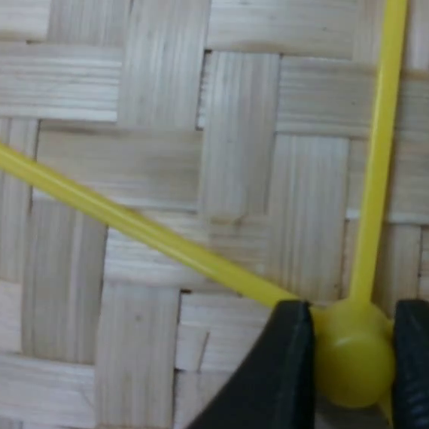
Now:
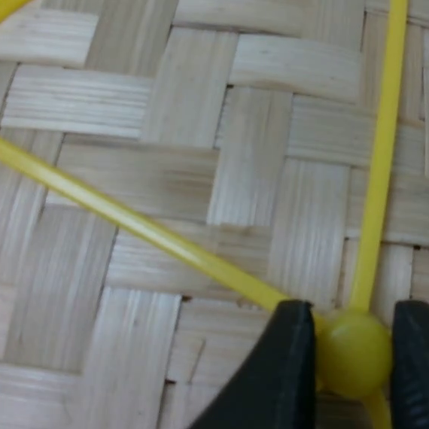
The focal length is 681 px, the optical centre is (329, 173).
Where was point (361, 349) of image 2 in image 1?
moved
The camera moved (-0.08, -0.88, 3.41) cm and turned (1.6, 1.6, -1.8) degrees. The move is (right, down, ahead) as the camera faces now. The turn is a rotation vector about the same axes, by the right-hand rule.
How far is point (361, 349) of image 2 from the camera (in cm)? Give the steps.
Same point in image 1: it moved, so can't triangulate
Depth by eye ≈ 10.6 cm
